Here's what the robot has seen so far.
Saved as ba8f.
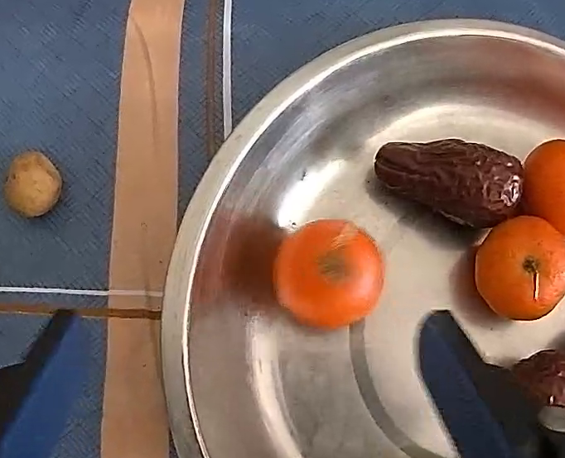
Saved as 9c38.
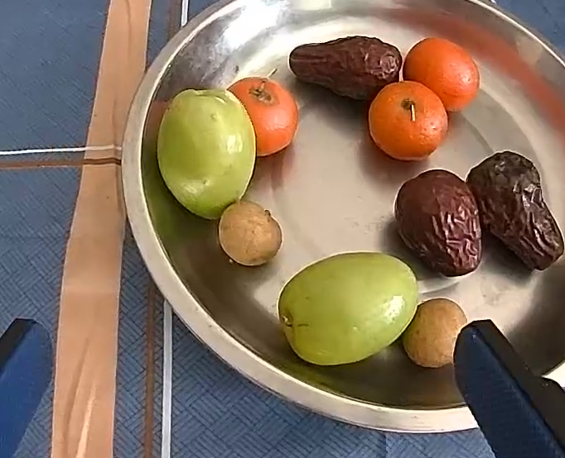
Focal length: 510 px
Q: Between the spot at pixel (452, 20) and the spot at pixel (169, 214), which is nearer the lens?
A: spot at pixel (169, 214)
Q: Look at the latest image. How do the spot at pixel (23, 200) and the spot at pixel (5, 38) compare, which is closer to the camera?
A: spot at pixel (23, 200)
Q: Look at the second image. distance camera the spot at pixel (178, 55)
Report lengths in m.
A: 0.218
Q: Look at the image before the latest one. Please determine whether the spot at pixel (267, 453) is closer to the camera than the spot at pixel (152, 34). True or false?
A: true
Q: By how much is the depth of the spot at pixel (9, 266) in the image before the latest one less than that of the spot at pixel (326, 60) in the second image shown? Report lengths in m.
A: 0.050
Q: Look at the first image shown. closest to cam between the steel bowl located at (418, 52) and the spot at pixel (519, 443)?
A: spot at pixel (519, 443)
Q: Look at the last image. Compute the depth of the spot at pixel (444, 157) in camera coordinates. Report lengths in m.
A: 0.238
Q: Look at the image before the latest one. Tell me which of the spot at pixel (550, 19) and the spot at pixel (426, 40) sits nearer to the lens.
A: spot at pixel (426, 40)
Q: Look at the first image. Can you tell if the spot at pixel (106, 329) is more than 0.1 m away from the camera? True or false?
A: true
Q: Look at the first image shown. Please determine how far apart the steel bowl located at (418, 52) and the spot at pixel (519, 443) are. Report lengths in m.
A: 0.152
